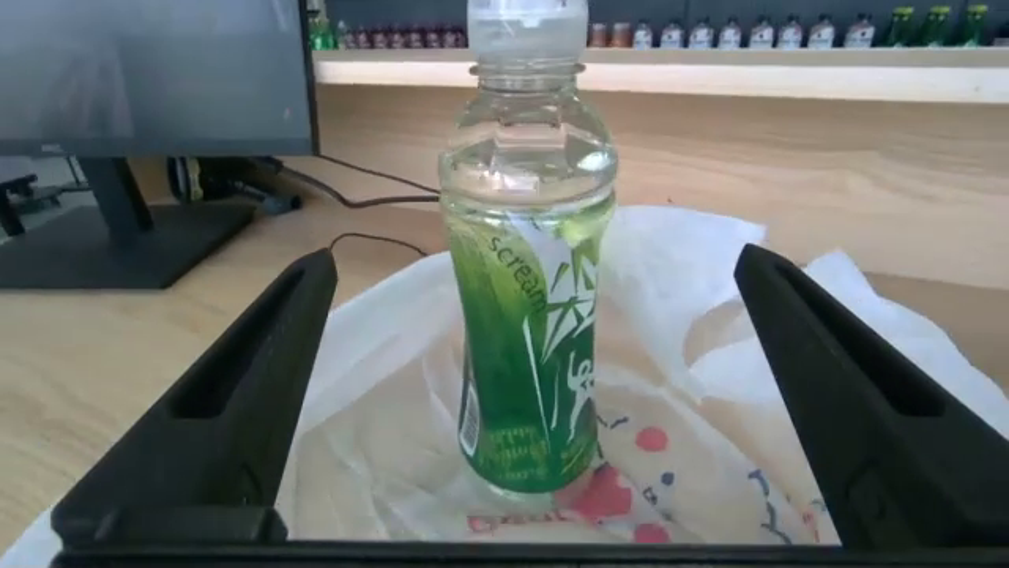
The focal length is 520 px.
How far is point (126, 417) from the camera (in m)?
0.311
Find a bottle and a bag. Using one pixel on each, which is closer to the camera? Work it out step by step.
Bottle: pixel (528, 316), depth ≈ 18.3 cm
Bag: pixel (711, 300), depth ≈ 21.5 cm
Compare the depths: 18.3 < 21.5
Closer to the camera: bottle
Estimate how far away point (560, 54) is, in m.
0.154
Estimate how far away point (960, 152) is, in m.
0.372
